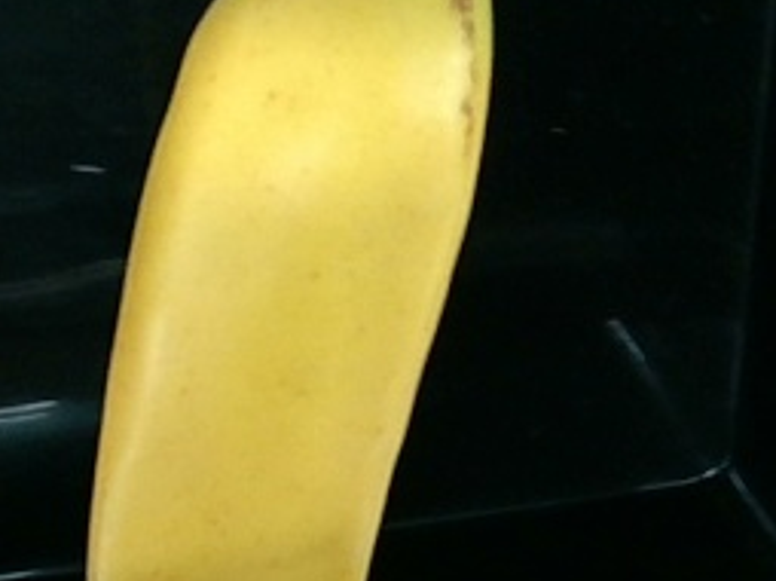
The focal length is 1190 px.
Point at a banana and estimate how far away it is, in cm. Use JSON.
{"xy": [282, 447], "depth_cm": 12.7}
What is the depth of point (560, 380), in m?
0.319
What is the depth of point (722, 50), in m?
0.283
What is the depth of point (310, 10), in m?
0.122
